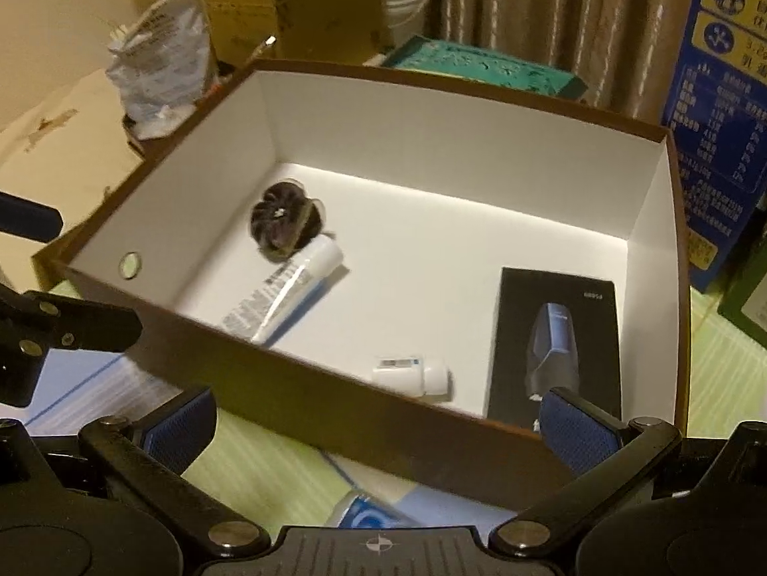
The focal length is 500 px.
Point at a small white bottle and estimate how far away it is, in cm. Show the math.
Position in the image: (411, 377)
Edge pixels: (372, 377), (449, 377)
Apparent size = 449 − 372 = 77 px
Real size ≈ 4.7 cm
Depth = focal length × real size / apparent size = 500 × 4.7 / 77 = 30.5 cm
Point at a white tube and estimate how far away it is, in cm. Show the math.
Position in the image: (271, 305)
Edge pixels: (271, 276), (299, 305)
Apparent size = √((299 − 271)² + (305 − 276)²) = 40 px
Real size ≈ 2.9 cm
Depth = focal length × real size / apparent size = 500 × 2.9 / 40 = 36.2 cm
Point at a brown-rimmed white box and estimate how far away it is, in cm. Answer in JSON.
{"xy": [444, 182], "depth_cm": 40.6}
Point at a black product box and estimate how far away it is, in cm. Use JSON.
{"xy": [558, 329], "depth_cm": 27.8}
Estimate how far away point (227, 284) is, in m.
0.37
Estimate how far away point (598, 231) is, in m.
0.38
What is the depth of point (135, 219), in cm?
30.2
